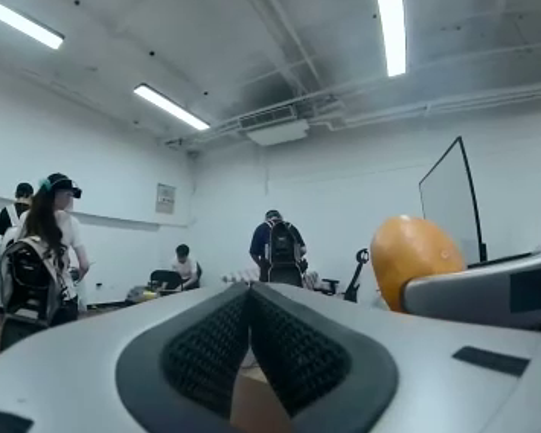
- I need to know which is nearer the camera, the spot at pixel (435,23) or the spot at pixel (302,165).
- The spot at pixel (435,23).
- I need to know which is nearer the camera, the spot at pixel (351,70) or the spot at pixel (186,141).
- The spot at pixel (351,70).
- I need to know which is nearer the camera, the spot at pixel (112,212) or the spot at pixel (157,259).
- The spot at pixel (112,212).
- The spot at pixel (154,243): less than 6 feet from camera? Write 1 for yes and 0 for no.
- 0
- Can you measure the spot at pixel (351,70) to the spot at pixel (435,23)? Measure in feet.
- 4.7 feet.
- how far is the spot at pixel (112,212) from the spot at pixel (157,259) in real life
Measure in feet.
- 4.4 feet.
